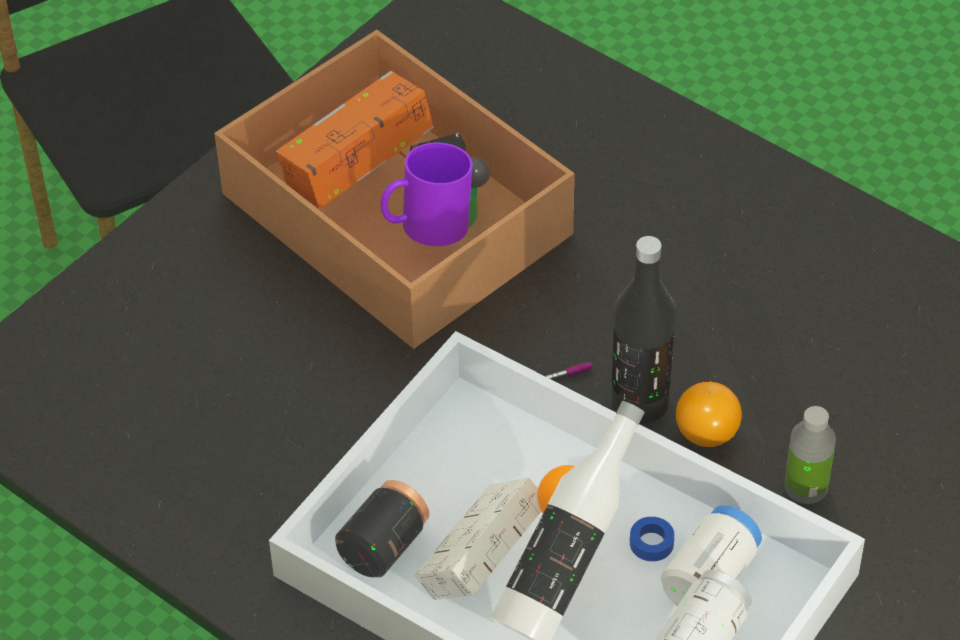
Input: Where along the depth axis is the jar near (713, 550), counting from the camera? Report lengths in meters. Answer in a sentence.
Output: I'd say 2.94 m.
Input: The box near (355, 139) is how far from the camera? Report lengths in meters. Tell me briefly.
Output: Maybe 3.31 m.
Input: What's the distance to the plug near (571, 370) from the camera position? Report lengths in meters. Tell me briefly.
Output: Somewhere near 3.22 m.
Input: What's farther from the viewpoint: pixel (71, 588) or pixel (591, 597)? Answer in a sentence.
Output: The farther one is pixel (71, 588).
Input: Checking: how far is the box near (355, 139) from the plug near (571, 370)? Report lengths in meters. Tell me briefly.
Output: Looks like 0.43 m.
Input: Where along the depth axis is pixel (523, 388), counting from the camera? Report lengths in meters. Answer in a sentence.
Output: That's 3.15 m.
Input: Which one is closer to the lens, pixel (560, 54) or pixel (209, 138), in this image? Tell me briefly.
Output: Pixel (560, 54), it seems.
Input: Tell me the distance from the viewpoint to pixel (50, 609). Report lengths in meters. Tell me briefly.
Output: About 4.10 m.
